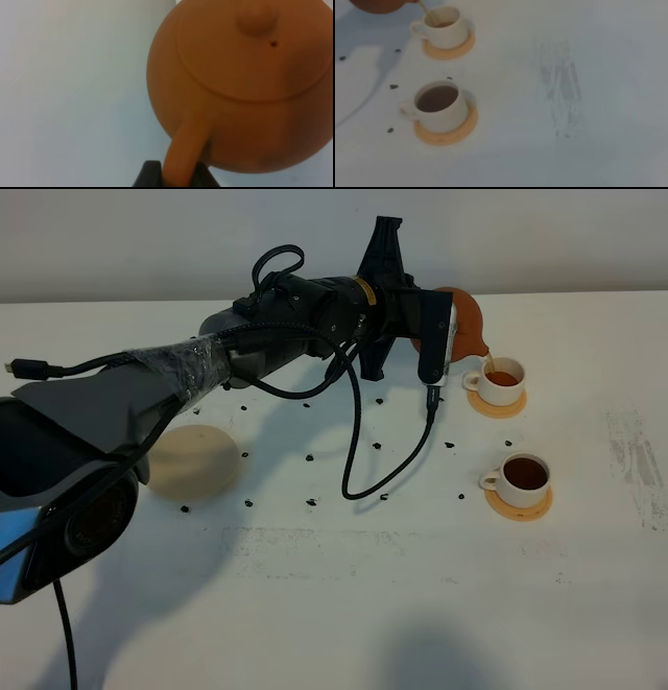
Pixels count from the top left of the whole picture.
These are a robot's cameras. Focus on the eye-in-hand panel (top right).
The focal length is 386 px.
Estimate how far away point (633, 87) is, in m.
0.453
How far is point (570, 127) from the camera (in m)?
0.422
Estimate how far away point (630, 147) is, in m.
0.398
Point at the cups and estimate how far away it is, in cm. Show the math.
Position in the image: (438, 106)
Opposite edges: (420, 122), (462, 91)
Size in pixels = sqrt((462 - 420)^2 + (122 - 91)^2) = 52 px
Actual size ≈ 5.4 cm
Distance = focal length * actual size / size in pixels = 386 * 5.4 / 52 = 40.1 cm
